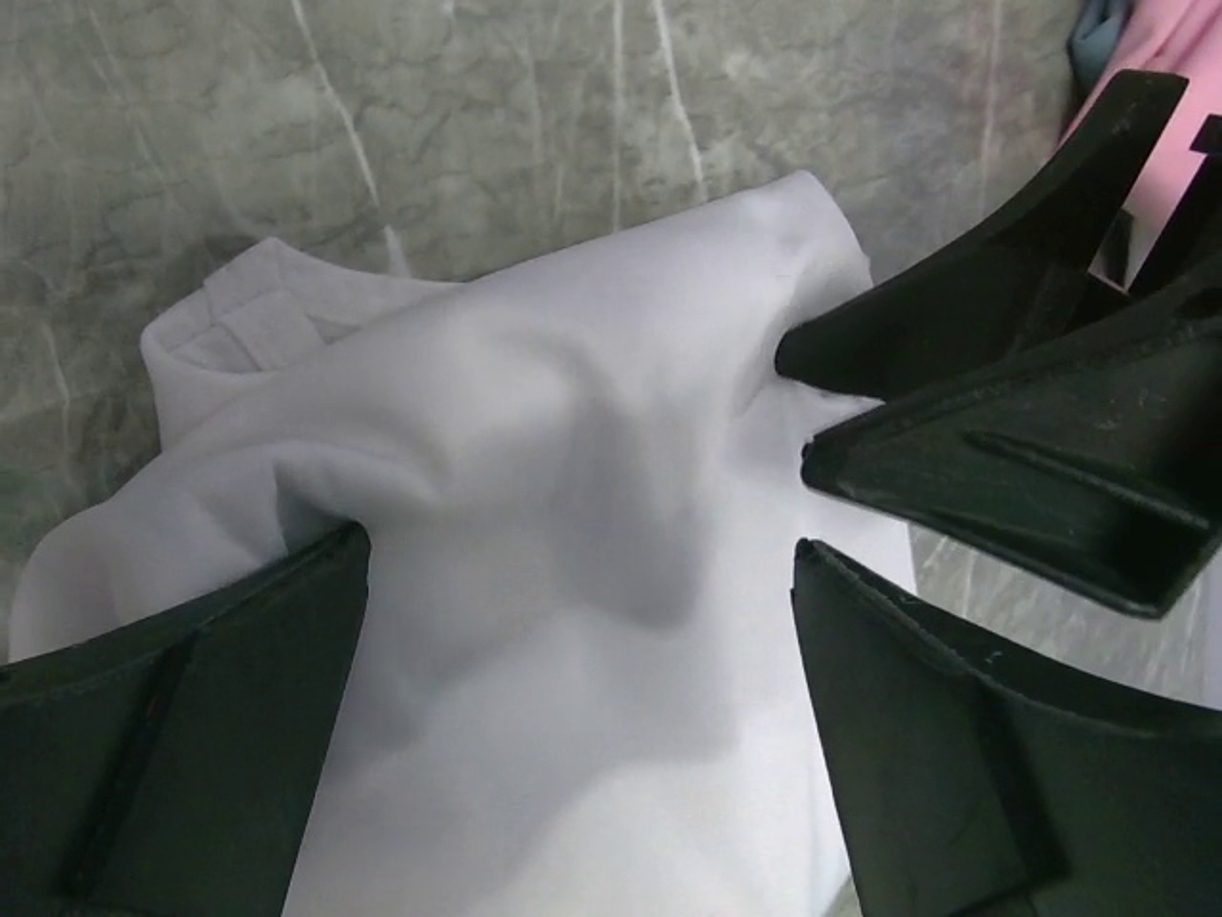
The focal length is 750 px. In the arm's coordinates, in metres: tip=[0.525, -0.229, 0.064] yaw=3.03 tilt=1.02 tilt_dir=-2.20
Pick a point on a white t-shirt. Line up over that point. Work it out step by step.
White t-shirt: pixel (562, 438)
Going straight down, the gripper lands at: (505, 535)
Error right in the picture ≈ 0.014 m
Error up in the picture ≈ 0.022 m
Picture right, in the arm's axes = (cos(yaw), sin(yaw)) = (cos(3.03), sin(3.03)) = (-0.994, 0.111)
Picture up, in the arm's axes = (-sin(yaw), cos(yaw)) = (-0.111, -0.994)
Move = error right × picture right + error up × picture up = 0.014 × (-0.994, 0.111) + 0.022 × (-0.111, -0.994) = (-0.016, -0.020) m
Target = tip + move = (0.525, -0.229) + (-0.016, -0.020) = (0.509, -0.249) m
Length of the move = √((-0.016)² + (-0.020)²) = 0.026 m
Lined up before moving (within 0.02 m)? 0.026 ≥ 0.02, so no
